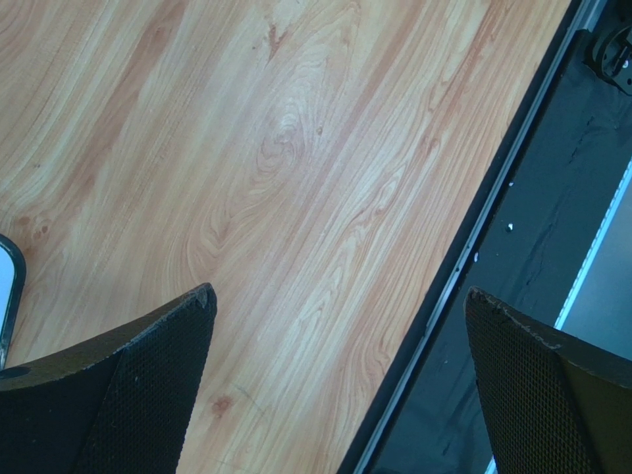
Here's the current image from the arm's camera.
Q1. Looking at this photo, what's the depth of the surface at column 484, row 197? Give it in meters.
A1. approximately 0.366 m

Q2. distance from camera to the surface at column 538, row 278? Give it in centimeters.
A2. approximately 39.0 cm

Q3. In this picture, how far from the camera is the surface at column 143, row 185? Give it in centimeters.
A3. approximately 28.5 cm

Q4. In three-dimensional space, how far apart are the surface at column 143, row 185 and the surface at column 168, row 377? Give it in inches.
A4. approximately 8.0 in

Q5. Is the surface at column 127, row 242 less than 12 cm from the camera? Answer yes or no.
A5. no

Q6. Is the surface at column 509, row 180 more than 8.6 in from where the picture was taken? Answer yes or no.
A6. yes

